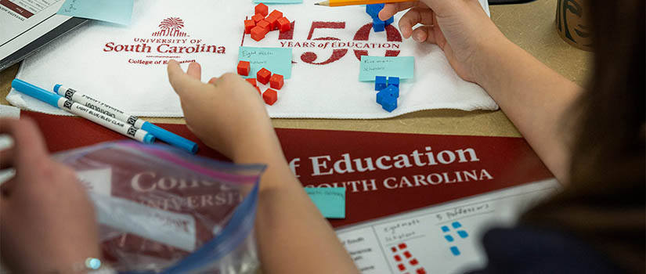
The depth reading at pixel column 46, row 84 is 85.3 cm.
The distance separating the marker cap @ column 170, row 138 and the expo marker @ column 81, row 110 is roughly 8.7 cm.
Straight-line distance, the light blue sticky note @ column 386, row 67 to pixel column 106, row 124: 26.2 cm.
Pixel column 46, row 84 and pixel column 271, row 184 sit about 26.7 cm from each other.
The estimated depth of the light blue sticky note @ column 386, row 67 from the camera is 87.4 cm.
